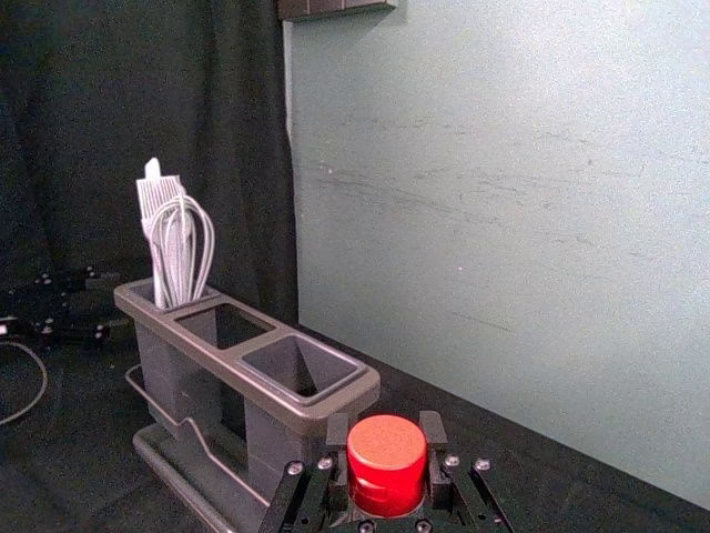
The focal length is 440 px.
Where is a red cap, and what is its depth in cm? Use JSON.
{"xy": [387, 453], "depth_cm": 13.5}
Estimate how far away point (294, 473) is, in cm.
13.3
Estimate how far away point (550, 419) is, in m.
0.75
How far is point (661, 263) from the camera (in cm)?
59.1
